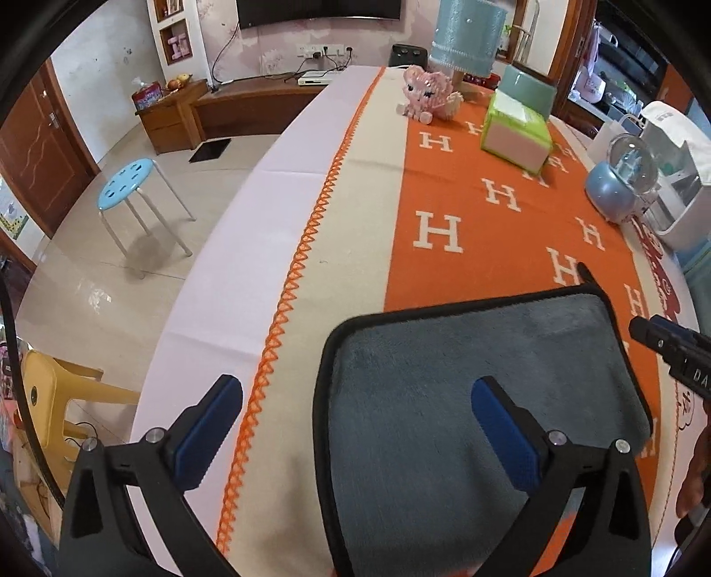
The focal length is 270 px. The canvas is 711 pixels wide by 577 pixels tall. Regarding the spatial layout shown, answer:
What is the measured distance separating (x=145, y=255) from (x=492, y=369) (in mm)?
1576

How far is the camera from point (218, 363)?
17.5 cm

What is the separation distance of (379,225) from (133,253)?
156.0 centimetres

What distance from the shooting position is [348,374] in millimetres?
165

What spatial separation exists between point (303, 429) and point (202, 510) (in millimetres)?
101

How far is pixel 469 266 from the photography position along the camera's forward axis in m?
0.218

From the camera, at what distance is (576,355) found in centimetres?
16.8

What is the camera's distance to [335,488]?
12.7cm

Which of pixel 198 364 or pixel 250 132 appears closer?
pixel 198 364

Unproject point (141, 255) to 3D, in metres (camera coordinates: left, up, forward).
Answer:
(1.144, 0.245, 1.134)

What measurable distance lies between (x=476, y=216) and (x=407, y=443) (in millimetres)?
219

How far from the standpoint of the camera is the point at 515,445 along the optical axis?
0.069m

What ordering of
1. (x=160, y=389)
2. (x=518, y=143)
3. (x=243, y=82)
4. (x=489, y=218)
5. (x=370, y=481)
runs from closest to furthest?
(x=370, y=481) < (x=160, y=389) < (x=489, y=218) < (x=518, y=143) < (x=243, y=82)

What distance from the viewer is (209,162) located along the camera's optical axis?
4.857 ft

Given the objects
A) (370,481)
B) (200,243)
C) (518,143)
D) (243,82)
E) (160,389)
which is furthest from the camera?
(243,82)

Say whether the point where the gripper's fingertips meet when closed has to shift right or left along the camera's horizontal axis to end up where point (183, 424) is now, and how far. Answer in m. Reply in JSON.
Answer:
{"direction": "left", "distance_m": 0.056}

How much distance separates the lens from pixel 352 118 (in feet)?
1.101

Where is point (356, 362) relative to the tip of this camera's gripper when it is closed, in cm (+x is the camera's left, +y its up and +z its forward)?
(-0.2, -0.4, 3.9)

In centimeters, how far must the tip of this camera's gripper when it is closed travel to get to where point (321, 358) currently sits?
4.3

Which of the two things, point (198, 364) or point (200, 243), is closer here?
point (198, 364)

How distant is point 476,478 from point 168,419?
0.214m

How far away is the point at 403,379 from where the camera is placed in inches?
6.48

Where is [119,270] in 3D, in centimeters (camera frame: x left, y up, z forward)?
(129.5, 16.8, 109.4)

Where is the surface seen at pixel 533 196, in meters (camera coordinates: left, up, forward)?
(-0.227, 0.132, 0.273)

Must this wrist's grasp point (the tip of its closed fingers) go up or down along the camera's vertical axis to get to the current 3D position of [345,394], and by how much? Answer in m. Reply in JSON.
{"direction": "down", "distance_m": 0.022}

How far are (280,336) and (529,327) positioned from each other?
189mm

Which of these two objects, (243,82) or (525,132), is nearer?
(525,132)
